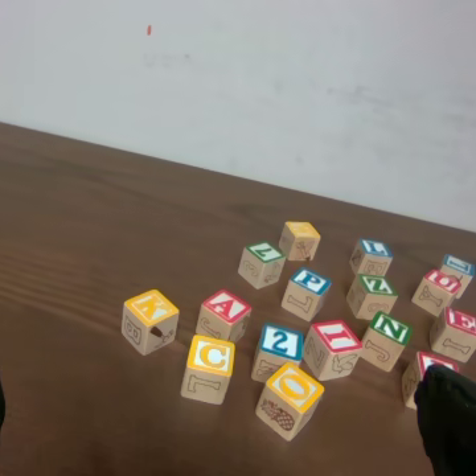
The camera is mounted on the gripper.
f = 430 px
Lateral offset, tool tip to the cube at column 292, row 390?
55mm right
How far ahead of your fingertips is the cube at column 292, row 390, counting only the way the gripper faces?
about 130mm
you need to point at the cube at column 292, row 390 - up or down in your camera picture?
down
